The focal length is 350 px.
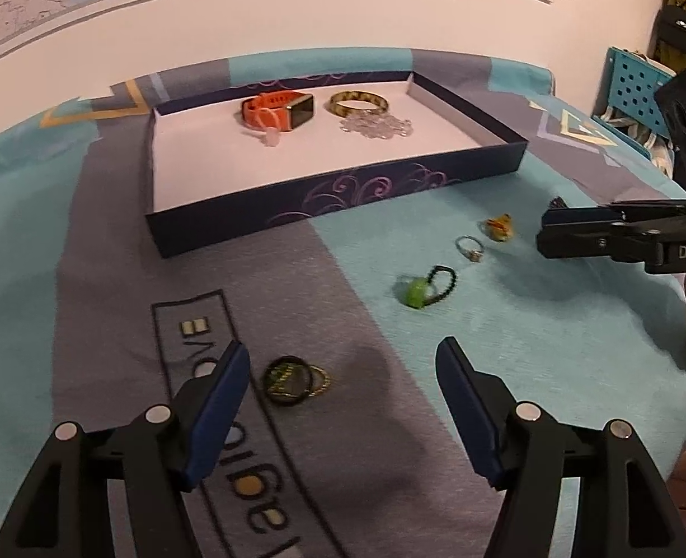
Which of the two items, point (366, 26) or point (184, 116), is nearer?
point (184, 116)

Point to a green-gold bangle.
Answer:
(357, 103)

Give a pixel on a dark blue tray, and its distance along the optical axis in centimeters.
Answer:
[339,200], 20.9 centimeters

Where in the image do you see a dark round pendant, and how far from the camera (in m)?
(289, 379), 0.138 m

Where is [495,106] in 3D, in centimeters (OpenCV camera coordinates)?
(19.9, -22.0, 37.4)

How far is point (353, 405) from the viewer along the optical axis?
136 millimetres

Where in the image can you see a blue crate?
(636, 90)

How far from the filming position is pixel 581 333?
0.532ft

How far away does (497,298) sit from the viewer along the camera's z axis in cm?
17.7

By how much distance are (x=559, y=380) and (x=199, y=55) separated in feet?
1.465

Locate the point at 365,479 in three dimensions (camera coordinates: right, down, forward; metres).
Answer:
(0.008, 0.077, 0.115)

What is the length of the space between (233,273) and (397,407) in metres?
0.107

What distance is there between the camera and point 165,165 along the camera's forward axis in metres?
0.240

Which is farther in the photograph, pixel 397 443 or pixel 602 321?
pixel 602 321

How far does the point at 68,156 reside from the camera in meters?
0.264

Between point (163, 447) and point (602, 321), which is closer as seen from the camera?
point (163, 447)

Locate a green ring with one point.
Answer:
(421, 287)

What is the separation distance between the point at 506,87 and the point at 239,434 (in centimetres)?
64.2

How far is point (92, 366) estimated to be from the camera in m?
0.131

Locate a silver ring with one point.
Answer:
(470, 248)

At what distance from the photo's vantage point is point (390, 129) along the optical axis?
28.6 cm

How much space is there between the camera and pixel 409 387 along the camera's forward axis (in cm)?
14.2

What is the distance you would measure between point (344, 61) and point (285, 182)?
0.969 feet
